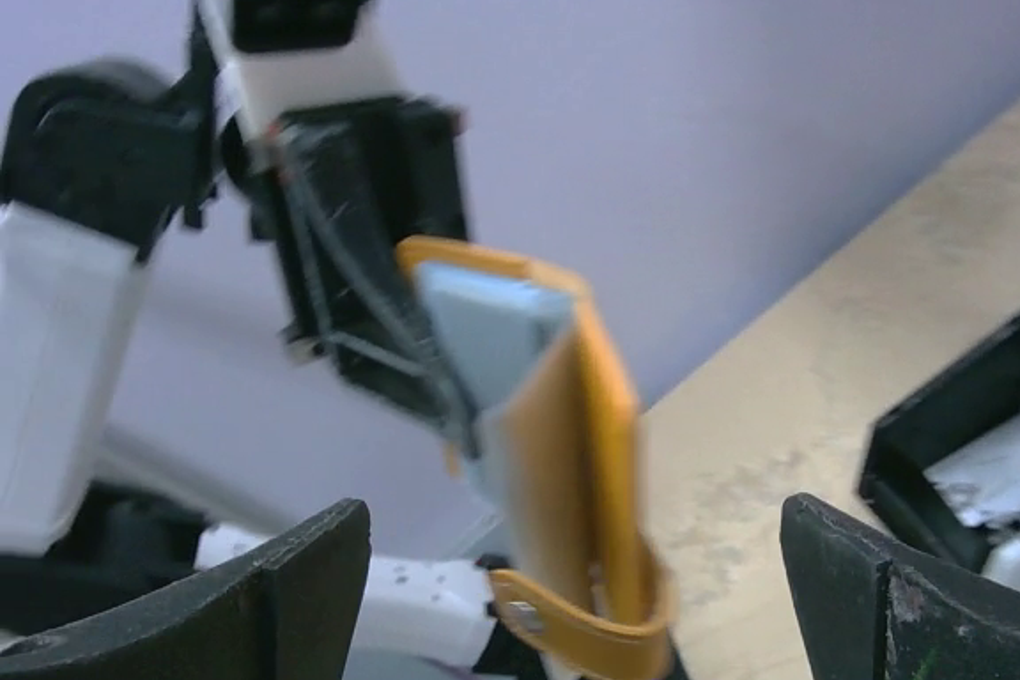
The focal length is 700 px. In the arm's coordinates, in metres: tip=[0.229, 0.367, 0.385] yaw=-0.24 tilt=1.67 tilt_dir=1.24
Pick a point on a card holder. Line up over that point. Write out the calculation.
Card holder: pixel (567, 441)
Where the gripper would land: (648, 565)
Gap right in the picture ≈ -0.009 m
Gap up in the picture ≈ 0.031 m
Picture right, in the arm's axes = (cos(yaw), sin(yaw)) = (cos(-0.24), sin(-0.24)) = (0.971, -0.238)
Picture up, in the arm's axes = (-sin(yaw), cos(yaw)) = (0.238, 0.971)
Move = gap right × picture right + gap up × picture up = -0.009 × (0.971, -0.238) + 0.031 × (0.238, 0.971) = (-0.001, 0.032) m
Goal = tip + move = (0.229, 0.367) + (-0.001, 0.032) = (0.228, 0.399) m
Length of the move = √((-0.001)² + 0.032²) = 0.032 m
Lined up before moving (within 0.02 m)? 0.032 ≥ 0.02, so no
